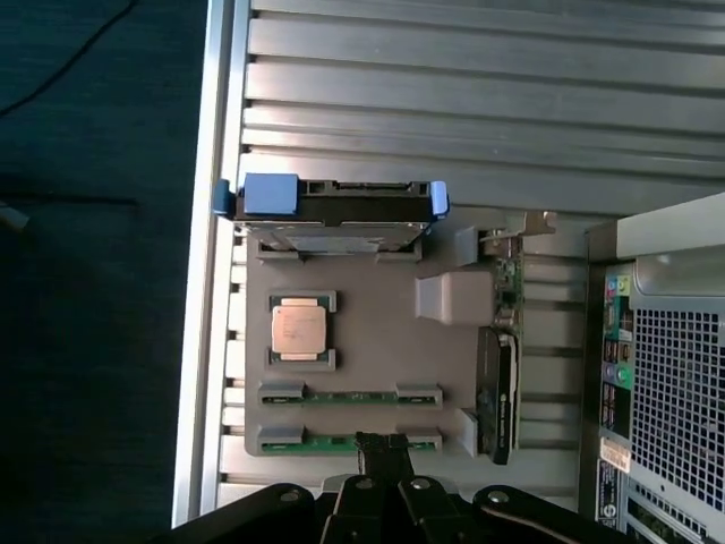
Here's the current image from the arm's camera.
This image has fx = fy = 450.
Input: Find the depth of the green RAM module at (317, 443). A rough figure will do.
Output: 35 centimeters
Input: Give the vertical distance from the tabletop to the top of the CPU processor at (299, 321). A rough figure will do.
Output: 2 centimeters
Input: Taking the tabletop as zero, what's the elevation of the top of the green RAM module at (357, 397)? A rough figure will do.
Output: 3 centimeters
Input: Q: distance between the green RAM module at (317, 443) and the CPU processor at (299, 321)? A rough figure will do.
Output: 10 centimeters
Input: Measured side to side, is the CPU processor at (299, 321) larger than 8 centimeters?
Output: no
